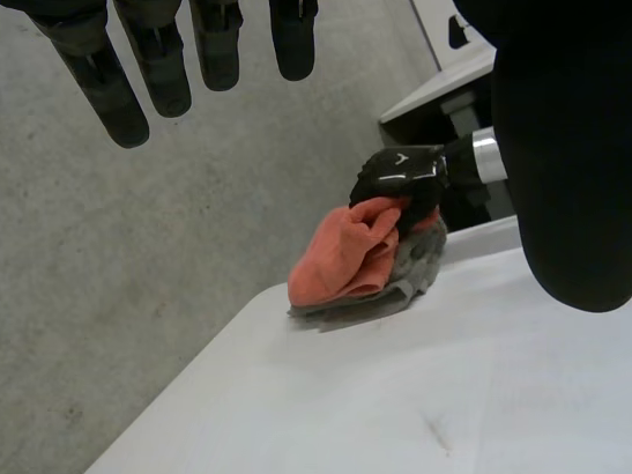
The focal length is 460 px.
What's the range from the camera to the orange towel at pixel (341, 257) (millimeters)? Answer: 590 mm
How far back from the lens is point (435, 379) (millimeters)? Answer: 424 mm
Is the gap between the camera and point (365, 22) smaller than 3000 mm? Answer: yes
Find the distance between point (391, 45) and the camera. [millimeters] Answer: 2069 mm
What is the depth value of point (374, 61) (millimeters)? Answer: 1852 mm
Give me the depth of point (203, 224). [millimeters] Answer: 904 mm
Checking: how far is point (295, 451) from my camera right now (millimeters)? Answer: 424 mm
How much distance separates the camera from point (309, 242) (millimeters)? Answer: 1173 mm
